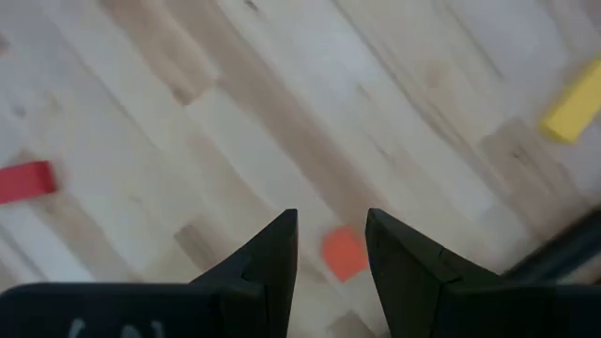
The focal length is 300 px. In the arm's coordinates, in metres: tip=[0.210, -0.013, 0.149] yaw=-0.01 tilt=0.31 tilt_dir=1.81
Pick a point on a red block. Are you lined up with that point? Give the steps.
Red block: pixel (25, 178)
Where the gripper would land: (331, 180)
Offset right in the image ≈ -0.273 m
Offset up in the image ≈ 0.001 m
Image right, in the arm's axes = (cos(yaw), sin(yaw)) = (cos(-0.01), sin(-0.01)) = (1.000, -0.010)
Image up, in the arm's axes = (-sin(yaw), cos(yaw)) = (0.010, 1.000)
Move = offset right × image right + offset up × image up = -0.273 × (1.000, -0.010) + 0.001 × (0.010, 1.000) = (-0.273, 0.004) m
Target = tip + move = (0.210, -0.013) + (-0.273, 0.004) = (-0.063, -0.009) m
Distance to move = √((-0.273)² + 0.004²) = 0.273 m
Lined up (within 0.02 m)? 0.273 ≥ 0.02, so no
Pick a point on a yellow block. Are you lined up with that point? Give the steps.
Yellow block: pixel (568, 118)
Where the gripper would land: (331, 180)
Offset right in the image ≈ 0.199 m
Offset up in the image ≈ 0.055 m
Image right, in the arm's axes = (cos(yaw), sin(yaw)) = (cos(-0.01), sin(-0.01)) = (1.000, -0.010)
Image up, in the arm's axes = (-sin(yaw), cos(yaw)) = (0.010, 1.000)
Move = offset right × image right + offset up × image up = 0.199 × (1.000, -0.010) + 0.055 × (0.010, 1.000) = (0.200, 0.053) m
Target = tip + move = (0.210, -0.013) + (0.200, 0.053) = (0.410, 0.040) m
Distance to move = √(0.200² + 0.053²) = 0.207 m
Lined up (within 0.02 m)? 0.207 ≥ 0.02, so no
